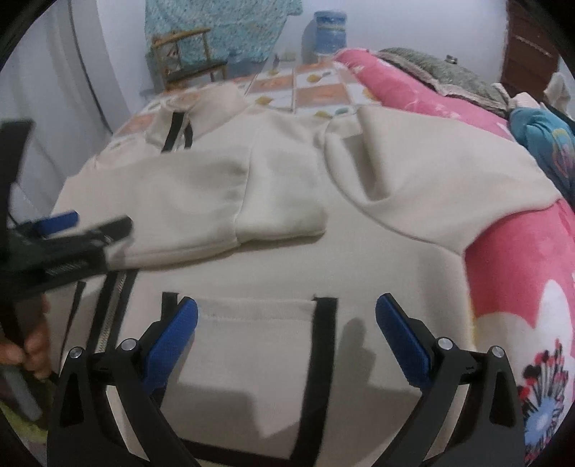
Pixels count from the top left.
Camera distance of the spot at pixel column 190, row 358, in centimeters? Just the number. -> 12.2
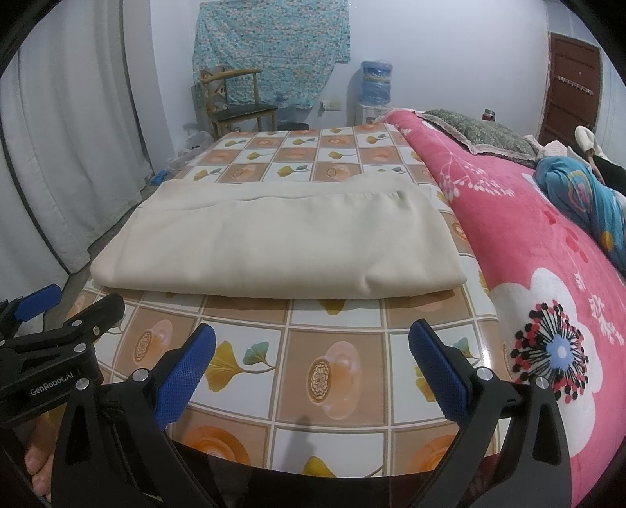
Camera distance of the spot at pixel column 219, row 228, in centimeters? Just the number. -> 28.1
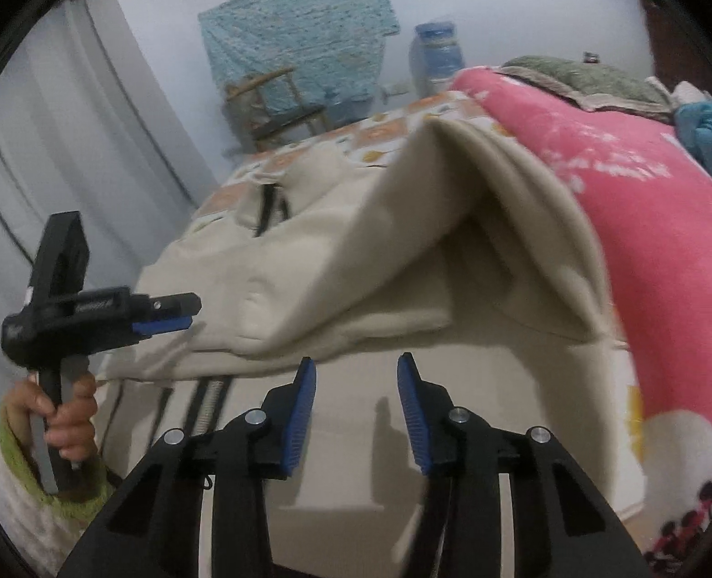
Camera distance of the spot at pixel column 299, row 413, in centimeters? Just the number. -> 8.2
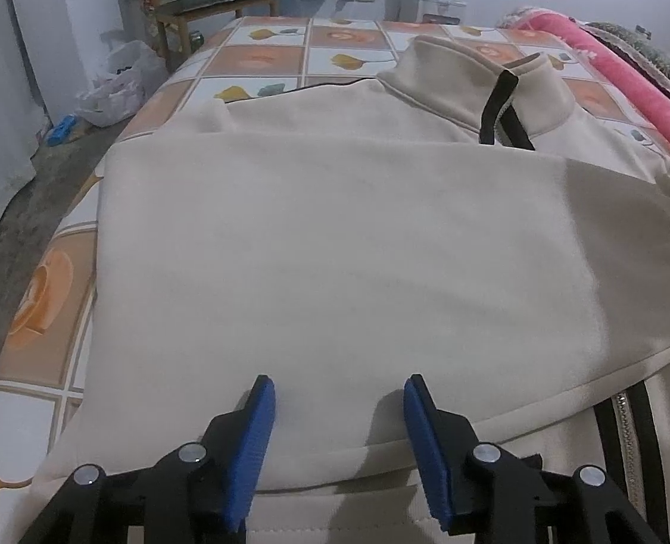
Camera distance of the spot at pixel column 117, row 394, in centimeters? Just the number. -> 10.5
